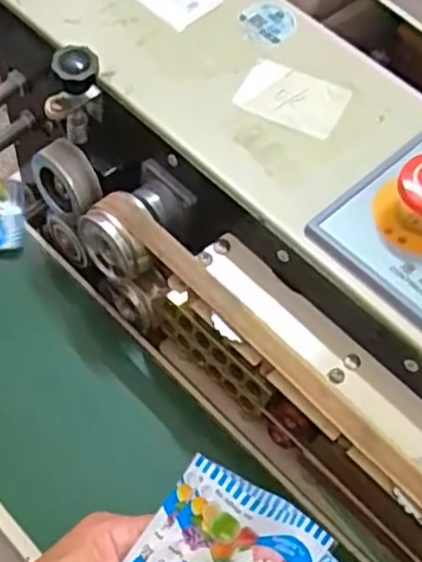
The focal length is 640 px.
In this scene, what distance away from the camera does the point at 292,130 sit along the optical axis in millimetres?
411

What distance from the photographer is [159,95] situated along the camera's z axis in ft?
1.372

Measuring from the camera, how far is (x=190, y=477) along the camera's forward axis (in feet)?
0.913

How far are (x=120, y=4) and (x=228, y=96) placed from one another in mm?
107

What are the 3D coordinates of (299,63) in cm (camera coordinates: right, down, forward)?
(4.8, -12.5, 44.2)

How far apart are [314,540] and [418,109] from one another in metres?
0.260

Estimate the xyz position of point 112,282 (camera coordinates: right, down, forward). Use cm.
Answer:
(-6.5, 0.2, 42.8)

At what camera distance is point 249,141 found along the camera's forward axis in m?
0.401

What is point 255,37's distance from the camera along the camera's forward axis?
0.452 meters

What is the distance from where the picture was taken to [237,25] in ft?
1.495

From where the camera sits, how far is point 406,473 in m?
0.321

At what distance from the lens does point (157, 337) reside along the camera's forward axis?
0.445 meters

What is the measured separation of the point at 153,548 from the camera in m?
0.277

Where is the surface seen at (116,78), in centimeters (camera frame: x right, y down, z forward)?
(-6.0, -11.8, 42.0)

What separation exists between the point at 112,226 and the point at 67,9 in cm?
15.9

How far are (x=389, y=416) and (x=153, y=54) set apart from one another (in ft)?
0.849
